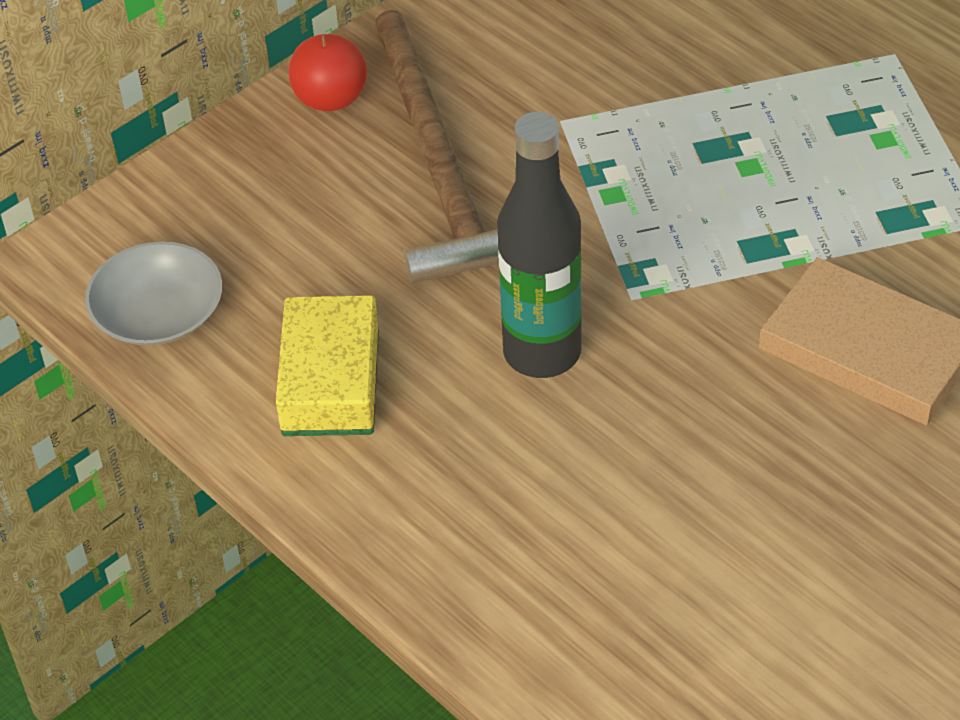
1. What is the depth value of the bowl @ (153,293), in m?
1.71
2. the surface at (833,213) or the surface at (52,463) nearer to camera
surface at (833,213)
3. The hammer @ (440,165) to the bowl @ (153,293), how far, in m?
0.25
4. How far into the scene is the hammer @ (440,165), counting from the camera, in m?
1.76
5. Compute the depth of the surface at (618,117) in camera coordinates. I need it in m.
1.82
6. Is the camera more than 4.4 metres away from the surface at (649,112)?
No.
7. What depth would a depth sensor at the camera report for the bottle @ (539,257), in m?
1.54
